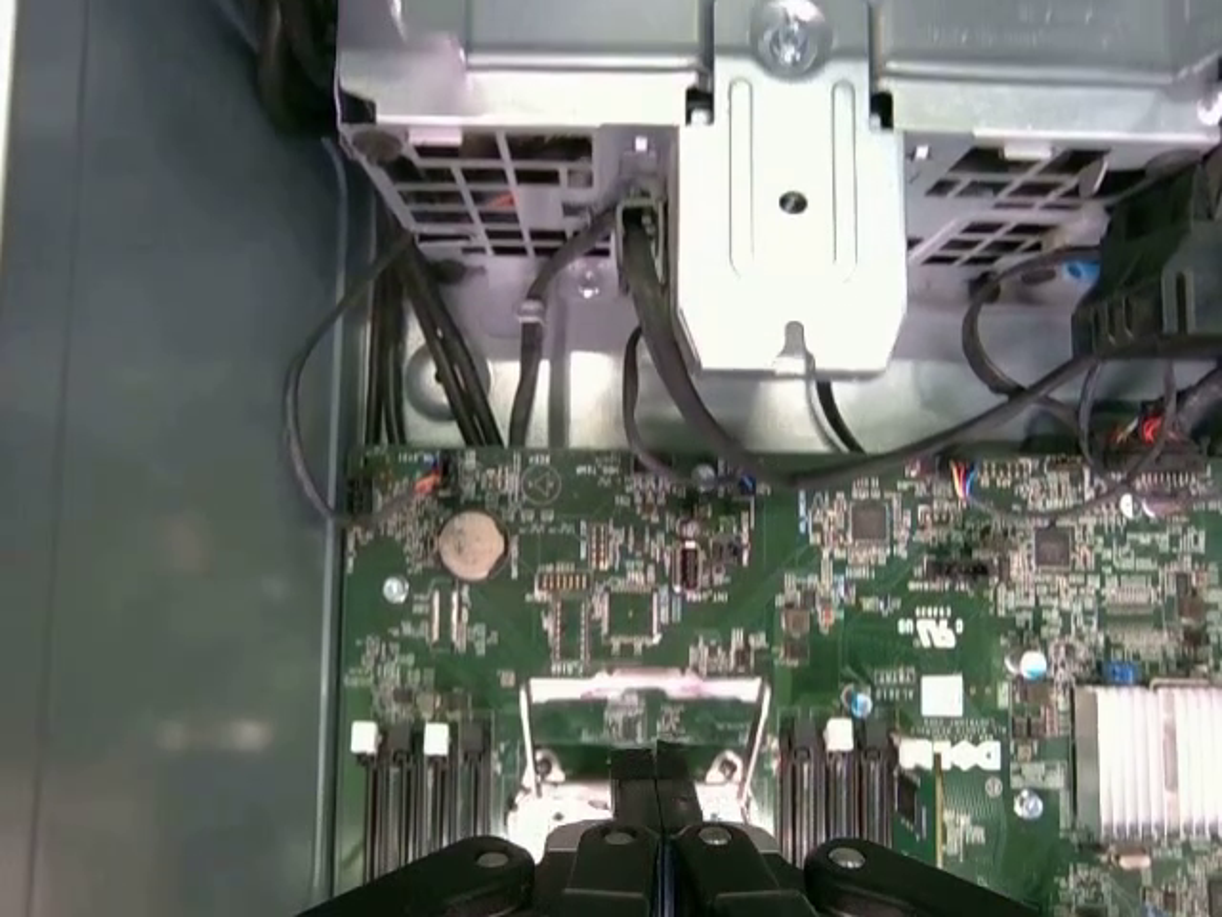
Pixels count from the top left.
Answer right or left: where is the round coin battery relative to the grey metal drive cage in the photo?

left

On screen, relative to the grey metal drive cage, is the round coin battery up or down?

down

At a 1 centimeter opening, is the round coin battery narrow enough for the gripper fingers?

no

